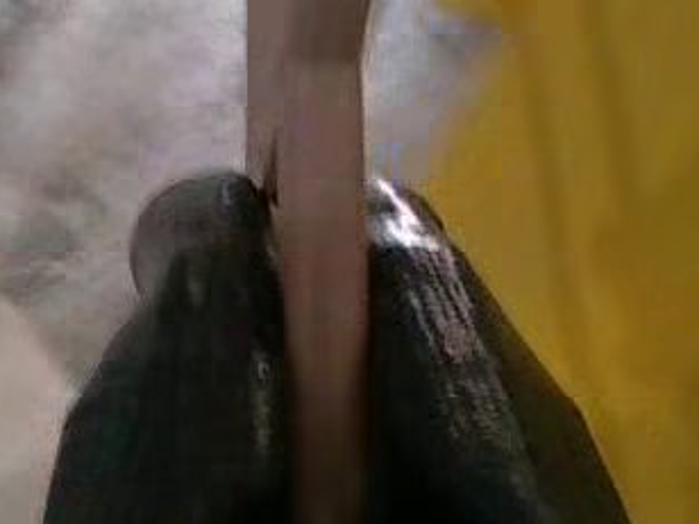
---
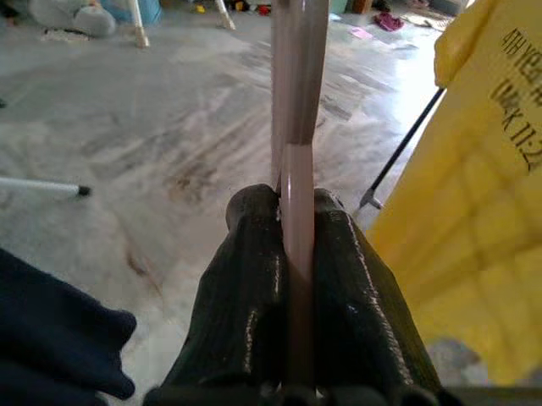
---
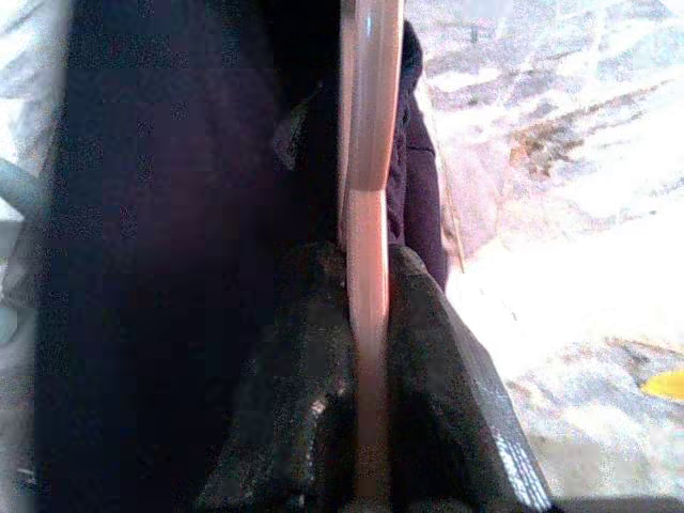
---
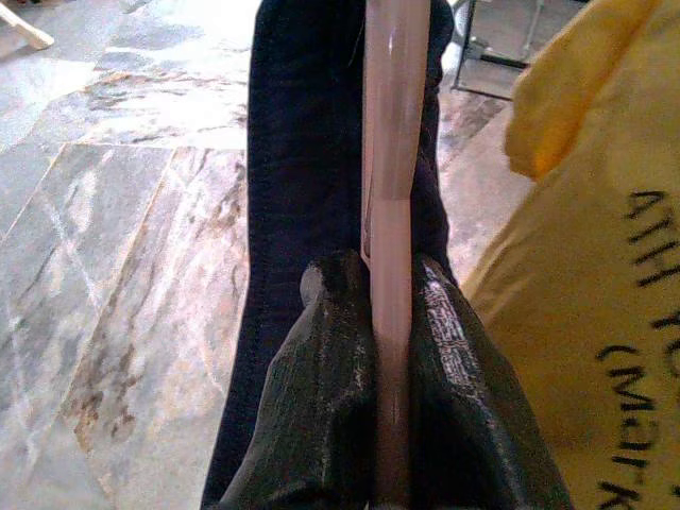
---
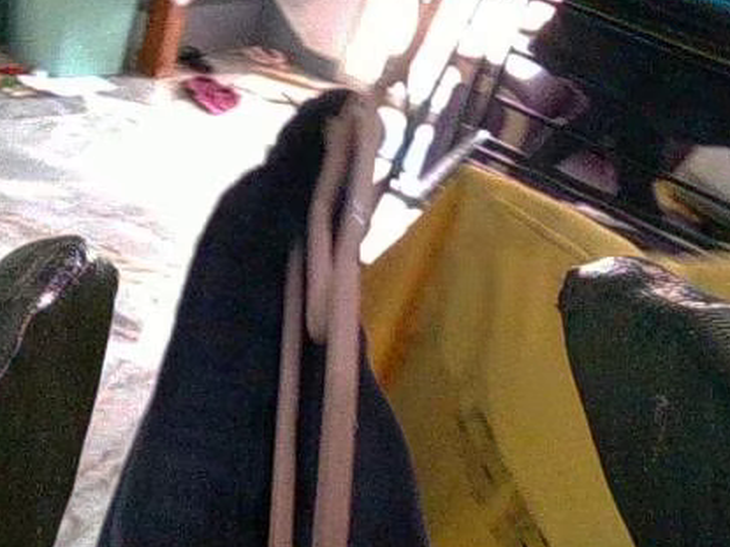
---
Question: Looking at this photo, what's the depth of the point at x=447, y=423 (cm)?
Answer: 33.7

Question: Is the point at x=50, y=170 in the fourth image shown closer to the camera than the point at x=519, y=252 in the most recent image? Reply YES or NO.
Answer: NO

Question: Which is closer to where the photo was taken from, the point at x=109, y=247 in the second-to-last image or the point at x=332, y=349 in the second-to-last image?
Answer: point at x=332, y=349 in the second-to-last image

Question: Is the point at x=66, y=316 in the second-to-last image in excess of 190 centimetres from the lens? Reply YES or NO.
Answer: NO

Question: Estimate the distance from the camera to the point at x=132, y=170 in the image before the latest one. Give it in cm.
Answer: 107.9

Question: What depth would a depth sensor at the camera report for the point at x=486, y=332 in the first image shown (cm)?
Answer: 6.8

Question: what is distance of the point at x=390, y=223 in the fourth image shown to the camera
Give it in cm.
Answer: 7.6

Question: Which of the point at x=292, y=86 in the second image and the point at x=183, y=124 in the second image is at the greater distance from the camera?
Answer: point at x=183, y=124 in the second image

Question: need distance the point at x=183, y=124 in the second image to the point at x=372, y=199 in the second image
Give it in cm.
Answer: 70.1

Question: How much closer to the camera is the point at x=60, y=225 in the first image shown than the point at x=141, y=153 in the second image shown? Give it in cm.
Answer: 23.2

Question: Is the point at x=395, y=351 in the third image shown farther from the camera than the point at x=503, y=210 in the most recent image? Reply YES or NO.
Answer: NO

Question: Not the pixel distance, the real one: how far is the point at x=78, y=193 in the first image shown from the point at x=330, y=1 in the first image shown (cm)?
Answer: 87.4

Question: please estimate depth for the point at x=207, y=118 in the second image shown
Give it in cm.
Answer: 128.0

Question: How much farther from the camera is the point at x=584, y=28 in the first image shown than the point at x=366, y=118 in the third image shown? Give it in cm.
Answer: 24.9

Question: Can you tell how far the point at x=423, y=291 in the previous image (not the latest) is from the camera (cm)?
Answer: 7.3

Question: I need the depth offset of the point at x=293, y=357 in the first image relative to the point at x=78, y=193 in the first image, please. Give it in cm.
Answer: -83.4

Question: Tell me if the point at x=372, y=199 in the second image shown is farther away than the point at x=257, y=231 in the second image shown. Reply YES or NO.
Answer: YES

